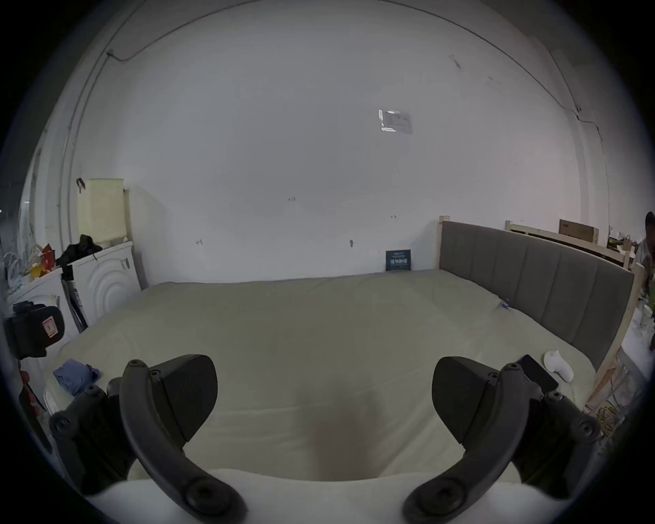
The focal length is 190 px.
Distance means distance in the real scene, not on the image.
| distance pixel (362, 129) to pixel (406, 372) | 48.1 in |
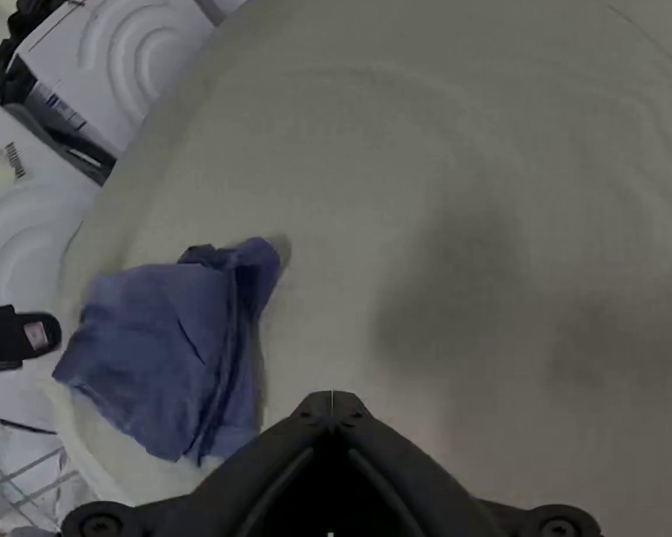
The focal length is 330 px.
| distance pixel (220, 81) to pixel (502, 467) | 23.6 in |
